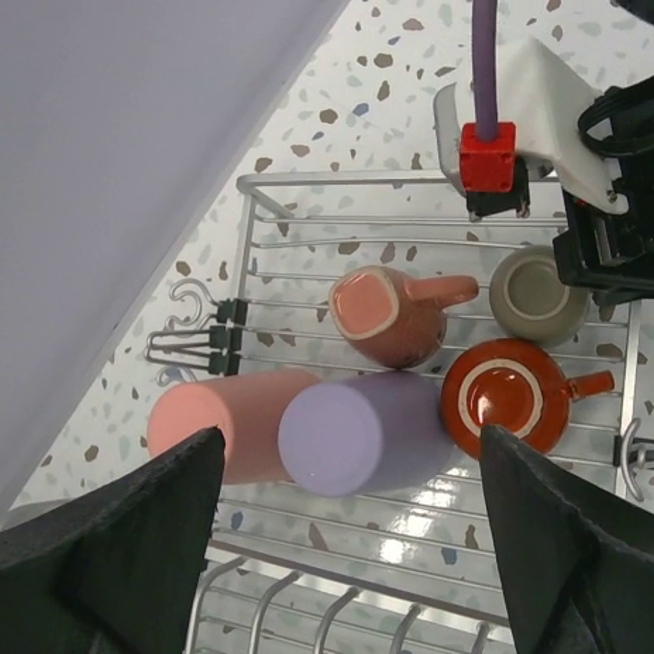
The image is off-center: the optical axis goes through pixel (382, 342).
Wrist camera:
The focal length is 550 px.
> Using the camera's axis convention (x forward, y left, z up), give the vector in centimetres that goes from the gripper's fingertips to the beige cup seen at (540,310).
(18.7, -10.4, 4.4)
